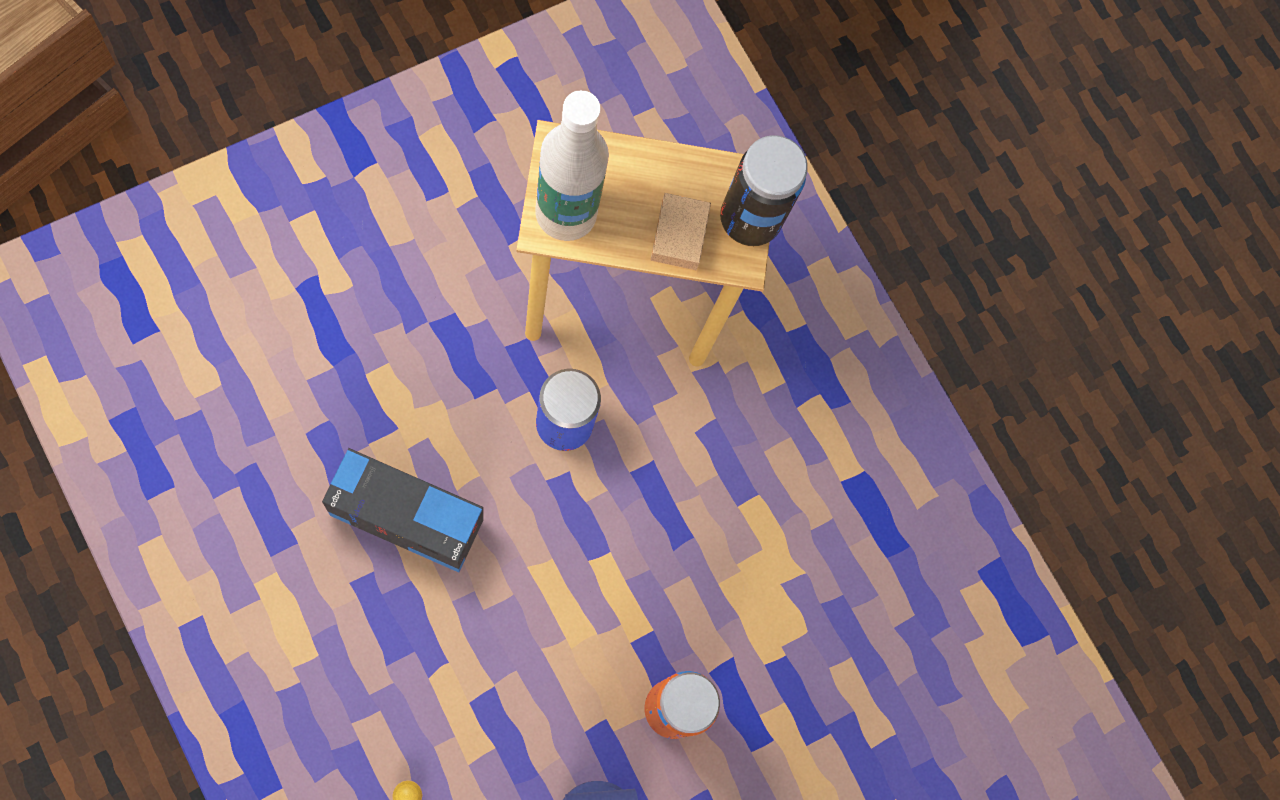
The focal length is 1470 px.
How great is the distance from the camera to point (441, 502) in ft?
5.137

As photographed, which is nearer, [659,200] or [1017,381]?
[659,200]

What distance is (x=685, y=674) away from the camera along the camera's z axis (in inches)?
58.81

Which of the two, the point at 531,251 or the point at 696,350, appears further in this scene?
the point at 696,350

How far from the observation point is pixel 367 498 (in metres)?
1.559

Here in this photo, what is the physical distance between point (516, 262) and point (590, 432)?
0.761 feet

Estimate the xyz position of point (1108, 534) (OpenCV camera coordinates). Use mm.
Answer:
(795, 228, 2501)

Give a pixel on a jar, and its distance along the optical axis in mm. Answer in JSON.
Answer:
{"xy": [682, 705], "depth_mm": 1485}

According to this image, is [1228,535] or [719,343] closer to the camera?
[719,343]

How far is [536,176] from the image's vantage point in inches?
56.45

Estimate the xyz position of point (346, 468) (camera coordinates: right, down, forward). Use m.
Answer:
(-0.312, 0.073, 1.564)

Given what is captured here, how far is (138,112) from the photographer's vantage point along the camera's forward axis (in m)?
2.508

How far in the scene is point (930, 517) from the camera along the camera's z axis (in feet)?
5.612

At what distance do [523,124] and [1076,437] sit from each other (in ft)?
4.058

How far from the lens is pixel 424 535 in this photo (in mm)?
1555

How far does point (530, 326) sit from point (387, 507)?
0.265 meters

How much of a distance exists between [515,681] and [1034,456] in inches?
48.60

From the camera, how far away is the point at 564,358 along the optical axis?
171.2 cm
